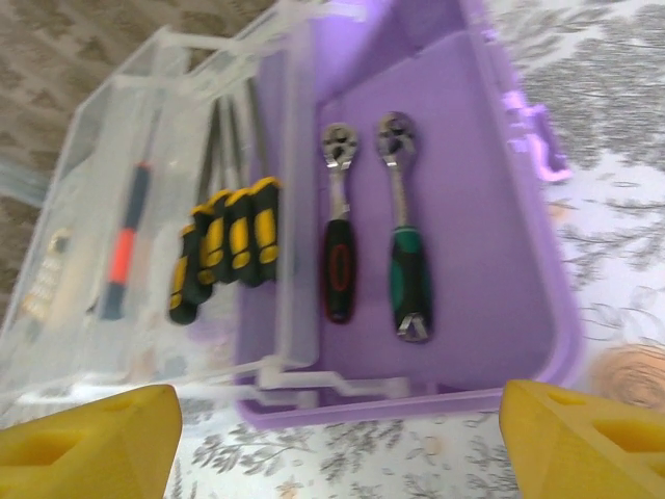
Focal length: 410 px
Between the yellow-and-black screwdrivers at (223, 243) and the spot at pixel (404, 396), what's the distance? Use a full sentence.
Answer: The yellow-and-black screwdrivers at (223, 243) and the spot at pixel (404, 396) are 4.6 inches apart.
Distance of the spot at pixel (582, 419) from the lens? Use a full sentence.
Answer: The range from the camera to the spot at pixel (582, 419) is 2.8 inches.
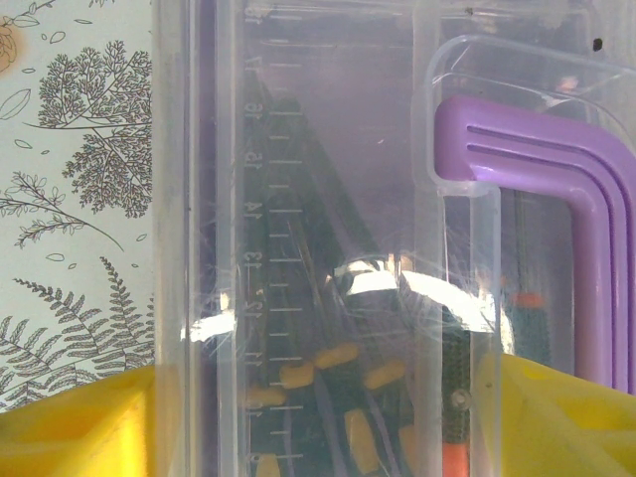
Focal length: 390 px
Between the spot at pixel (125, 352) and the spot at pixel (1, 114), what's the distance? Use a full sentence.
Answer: The spot at pixel (125, 352) and the spot at pixel (1, 114) are 5.3 inches apart.
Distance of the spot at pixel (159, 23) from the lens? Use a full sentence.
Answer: The range from the camera to the spot at pixel (159, 23) is 7.8 inches.
